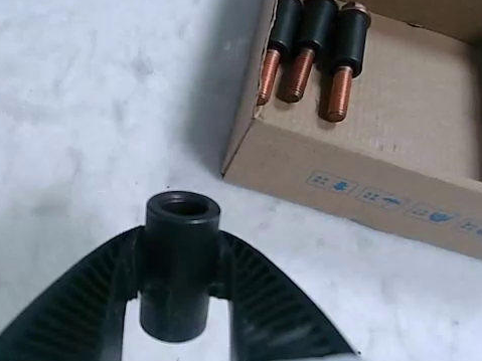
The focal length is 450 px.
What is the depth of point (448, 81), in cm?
26.3
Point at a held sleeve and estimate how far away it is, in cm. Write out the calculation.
Pixel: (177, 287)
Edges: (179, 191), (179, 342)
Apparent span = 342 - 191 = 151 px
Physical span ≈ 4.2 cm
Distance = focal length · physical span / apparent span = 450 · 4.2 / 151 = 12.5 cm
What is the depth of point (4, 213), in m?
0.188
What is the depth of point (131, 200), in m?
0.200
